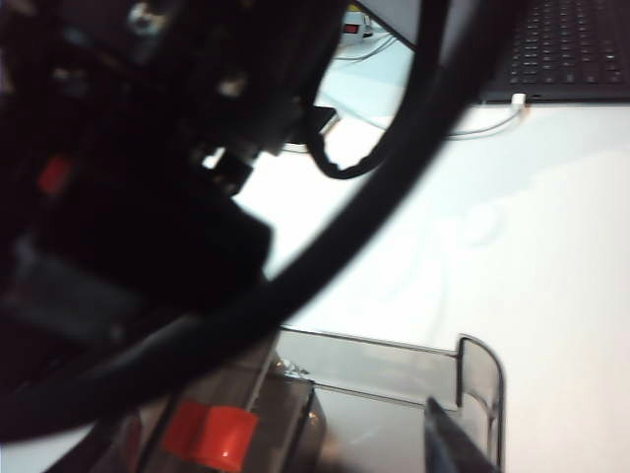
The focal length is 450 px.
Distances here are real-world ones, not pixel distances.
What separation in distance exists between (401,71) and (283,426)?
45.3 cm

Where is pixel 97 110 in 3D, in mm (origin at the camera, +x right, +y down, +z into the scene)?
(-41, -23, 82)

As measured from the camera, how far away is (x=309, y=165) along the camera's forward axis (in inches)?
17.29

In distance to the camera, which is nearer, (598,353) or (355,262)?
(598,353)

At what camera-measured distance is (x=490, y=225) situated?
335mm

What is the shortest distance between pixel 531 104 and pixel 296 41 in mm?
400

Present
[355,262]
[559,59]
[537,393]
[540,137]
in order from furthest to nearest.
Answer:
[559,59]
[540,137]
[355,262]
[537,393]

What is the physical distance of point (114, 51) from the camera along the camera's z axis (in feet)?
0.263

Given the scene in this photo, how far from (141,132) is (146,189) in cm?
1.1

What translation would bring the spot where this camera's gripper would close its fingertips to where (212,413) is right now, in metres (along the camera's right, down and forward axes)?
(-0.023, 0.014, 0.037)

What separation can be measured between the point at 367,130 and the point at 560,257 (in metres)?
0.232

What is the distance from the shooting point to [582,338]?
25.9 cm

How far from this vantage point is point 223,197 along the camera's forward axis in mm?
98

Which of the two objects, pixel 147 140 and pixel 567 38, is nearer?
pixel 147 140

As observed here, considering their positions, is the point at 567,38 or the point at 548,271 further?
the point at 567,38

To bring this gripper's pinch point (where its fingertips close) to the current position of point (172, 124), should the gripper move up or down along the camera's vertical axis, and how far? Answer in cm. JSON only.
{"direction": "up", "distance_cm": 6.1}

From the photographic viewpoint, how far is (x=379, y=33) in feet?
2.042

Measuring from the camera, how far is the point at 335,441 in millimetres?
246

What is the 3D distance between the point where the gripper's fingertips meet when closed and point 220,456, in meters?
0.041

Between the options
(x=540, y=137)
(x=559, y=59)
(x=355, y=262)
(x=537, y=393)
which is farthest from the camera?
(x=559, y=59)

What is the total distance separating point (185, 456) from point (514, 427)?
7.00 inches

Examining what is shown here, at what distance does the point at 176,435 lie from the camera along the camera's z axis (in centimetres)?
13.0

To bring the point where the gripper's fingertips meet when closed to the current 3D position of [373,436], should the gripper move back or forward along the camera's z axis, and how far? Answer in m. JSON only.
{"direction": "forward", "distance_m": 0.149}

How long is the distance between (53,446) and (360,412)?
19.3 cm

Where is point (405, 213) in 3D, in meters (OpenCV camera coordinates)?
(0.066, -0.020, 0.363)

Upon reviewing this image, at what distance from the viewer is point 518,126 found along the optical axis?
414 millimetres

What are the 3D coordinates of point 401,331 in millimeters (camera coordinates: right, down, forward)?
(50, 60, 286)
